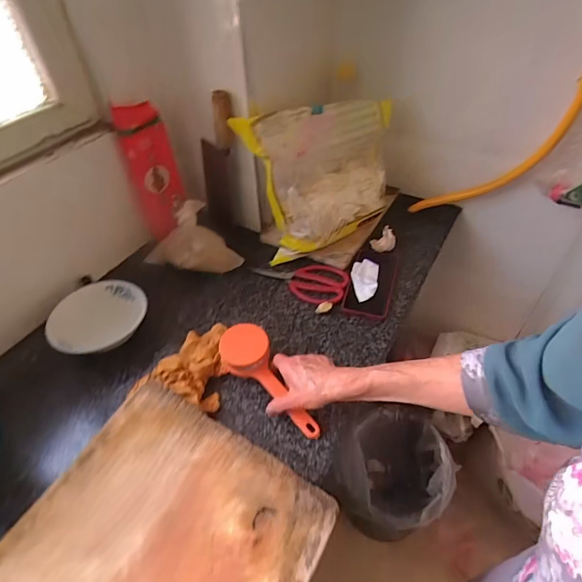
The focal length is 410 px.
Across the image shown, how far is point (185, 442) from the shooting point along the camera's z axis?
1.626 ft

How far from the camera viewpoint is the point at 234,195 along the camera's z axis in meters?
0.834

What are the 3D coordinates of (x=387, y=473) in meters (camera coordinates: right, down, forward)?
(0.255, 0.483, 1.076)

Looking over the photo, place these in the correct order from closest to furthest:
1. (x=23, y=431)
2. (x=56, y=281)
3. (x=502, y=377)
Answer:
(x=502, y=377) → (x=23, y=431) → (x=56, y=281)

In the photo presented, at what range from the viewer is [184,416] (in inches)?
20.44

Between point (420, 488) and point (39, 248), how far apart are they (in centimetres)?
101.1

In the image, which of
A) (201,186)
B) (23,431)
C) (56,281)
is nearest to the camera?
(23,431)

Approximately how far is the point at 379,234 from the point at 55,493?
2.289ft

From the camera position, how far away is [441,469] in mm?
937

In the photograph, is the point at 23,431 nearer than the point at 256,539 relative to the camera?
No

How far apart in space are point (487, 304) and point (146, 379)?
892 millimetres

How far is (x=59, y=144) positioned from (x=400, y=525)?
997mm

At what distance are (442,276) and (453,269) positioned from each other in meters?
0.070

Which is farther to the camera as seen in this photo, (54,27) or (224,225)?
(224,225)

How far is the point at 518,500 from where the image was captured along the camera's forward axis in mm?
956

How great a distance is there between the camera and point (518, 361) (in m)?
0.382

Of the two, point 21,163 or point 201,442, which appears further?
point 21,163

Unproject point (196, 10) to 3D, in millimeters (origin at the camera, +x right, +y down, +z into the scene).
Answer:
(-167, -496, 717)

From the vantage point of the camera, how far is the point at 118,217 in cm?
75.7

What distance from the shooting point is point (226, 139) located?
0.721 meters

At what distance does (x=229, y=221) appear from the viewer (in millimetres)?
880

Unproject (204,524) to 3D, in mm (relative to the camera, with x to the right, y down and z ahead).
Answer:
(-93, 250, 436)

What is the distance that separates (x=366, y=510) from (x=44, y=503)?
2.288 feet
